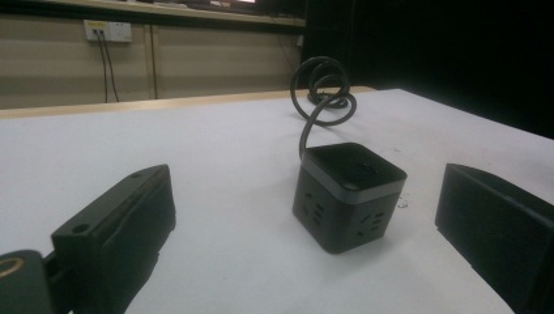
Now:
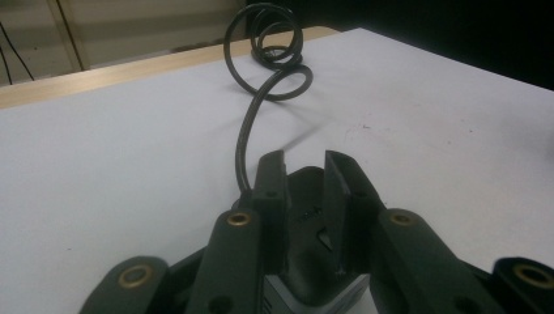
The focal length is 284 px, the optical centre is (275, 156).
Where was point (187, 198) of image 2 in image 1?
[261, 169]
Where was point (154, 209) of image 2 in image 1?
[240, 171]
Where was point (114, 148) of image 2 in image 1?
[211, 138]
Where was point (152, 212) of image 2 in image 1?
[239, 172]
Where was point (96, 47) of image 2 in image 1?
[171, 95]
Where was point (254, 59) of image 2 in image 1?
[309, 100]
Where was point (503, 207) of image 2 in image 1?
hidden
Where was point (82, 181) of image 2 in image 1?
[193, 151]
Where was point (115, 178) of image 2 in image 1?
[214, 153]
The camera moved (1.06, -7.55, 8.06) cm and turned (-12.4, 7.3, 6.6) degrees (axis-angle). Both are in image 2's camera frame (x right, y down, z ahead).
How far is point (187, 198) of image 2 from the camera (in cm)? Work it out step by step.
Same point in image 1: (261, 169)
Lens distortion: small
Corrected for the turn = (261, 169) rotated by (12.4, -7.3, -6.6) degrees = (222, 111)
Parallax in y = 111 - 198 = -87 px
Pixels from centre = 111 - 156 = -45 px
Depth = (focal length * move down - pixels from centre * move ahead) / parallax = (284 * (-7.55) - (-45) * 8.06) / (-87) = (-2144.2 - (-362.7)) / (-87) = -1781.5 / (-87) = 20.5 cm
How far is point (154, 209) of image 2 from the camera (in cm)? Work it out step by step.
Same point in image 1: (240, 171)
Lens distortion: small
Corrected for the turn = (240, 171) rotated by (12.4, -7.3, -6.6) degrees = (200, 115)
Parallax in y = 115 - 209 = -94 px
Pixels from centre = 115 - 156 = -41 px
Depth = (focal length * move down - pixels from centre * move ahead) / parallax = (284 * (-7.55) - (-41) * 8.06) / (-94) = (-2144.2 - (-330.46)) / (-94) = -1813.74 / (-94) = 19.3 cm
